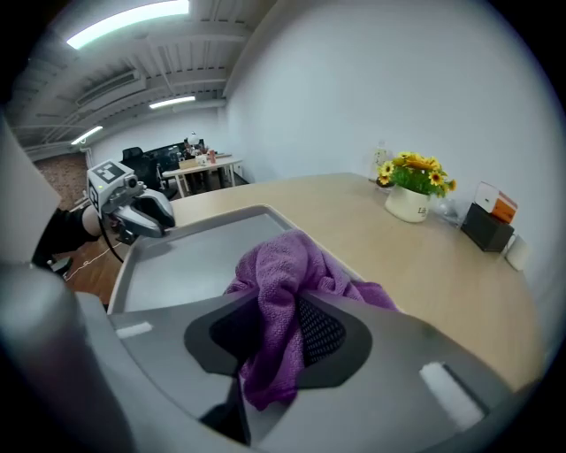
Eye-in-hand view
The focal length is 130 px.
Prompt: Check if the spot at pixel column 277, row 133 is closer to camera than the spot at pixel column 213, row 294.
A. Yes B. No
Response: B

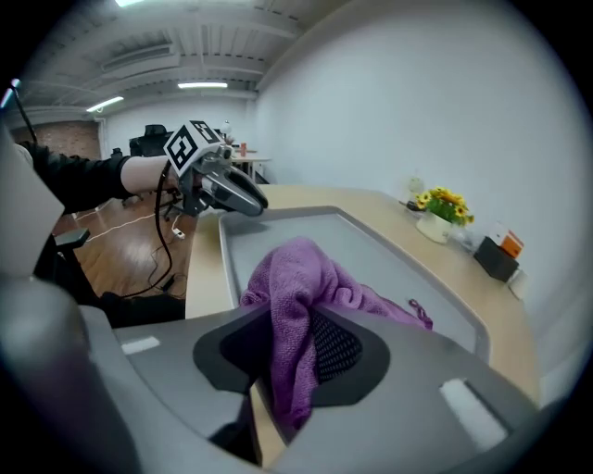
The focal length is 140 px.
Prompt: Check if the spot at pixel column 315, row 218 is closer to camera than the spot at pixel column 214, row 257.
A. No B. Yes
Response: A

